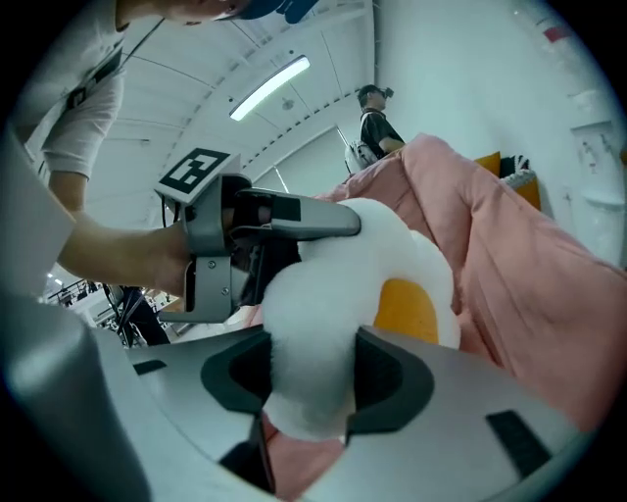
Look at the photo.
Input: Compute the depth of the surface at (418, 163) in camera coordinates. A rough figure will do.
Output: 33 centimeters.
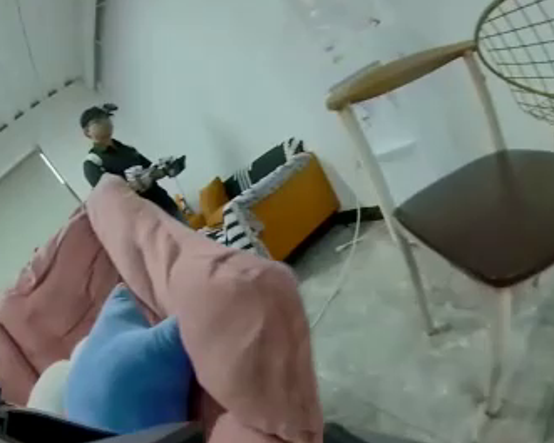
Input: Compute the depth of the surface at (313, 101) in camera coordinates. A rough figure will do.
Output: 137 centimeters.
